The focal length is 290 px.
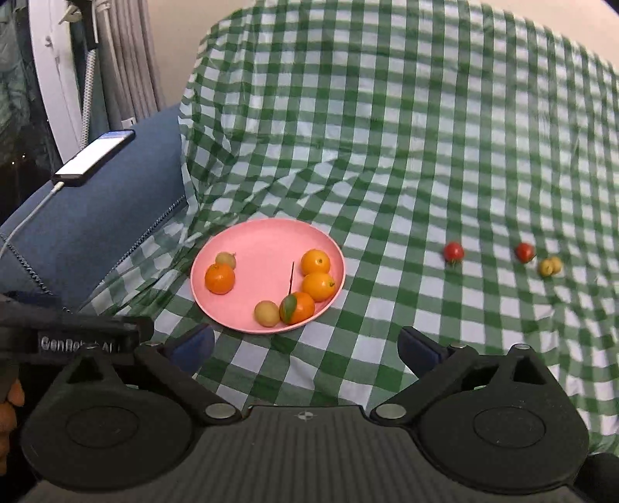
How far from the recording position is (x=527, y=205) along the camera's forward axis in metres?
0.454

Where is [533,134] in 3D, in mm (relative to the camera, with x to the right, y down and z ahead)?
(506, -279, 454)

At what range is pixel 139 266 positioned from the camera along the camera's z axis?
37.3 cm

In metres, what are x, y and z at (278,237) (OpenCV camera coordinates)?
(-0.042, -0.032, 0.431)

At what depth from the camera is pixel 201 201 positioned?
0.505 meters

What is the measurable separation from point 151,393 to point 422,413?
66 mm

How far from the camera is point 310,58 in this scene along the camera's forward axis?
1.774 feet

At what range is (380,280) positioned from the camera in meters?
0.381

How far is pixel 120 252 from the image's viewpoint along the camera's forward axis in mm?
360

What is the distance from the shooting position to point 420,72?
1.644 ft

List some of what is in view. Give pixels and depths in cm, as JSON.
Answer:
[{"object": "small yellow fruit", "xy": [550, 266], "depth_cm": 35.5}, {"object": "pink plate", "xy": [267, 244], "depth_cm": 42.3}, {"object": "blue cushion", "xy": [89, 217], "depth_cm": 30.3}, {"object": "phone", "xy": [95, 157], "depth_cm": 33.2}]

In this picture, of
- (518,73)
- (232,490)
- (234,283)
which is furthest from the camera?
(518,73)

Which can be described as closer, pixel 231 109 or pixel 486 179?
pixel 486 179

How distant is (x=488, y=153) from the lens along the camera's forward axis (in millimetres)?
500

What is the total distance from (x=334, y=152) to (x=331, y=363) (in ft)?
1.502

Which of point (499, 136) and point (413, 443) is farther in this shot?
point (499, 136)

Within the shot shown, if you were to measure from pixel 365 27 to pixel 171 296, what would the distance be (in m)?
0.658

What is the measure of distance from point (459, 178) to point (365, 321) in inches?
14.87
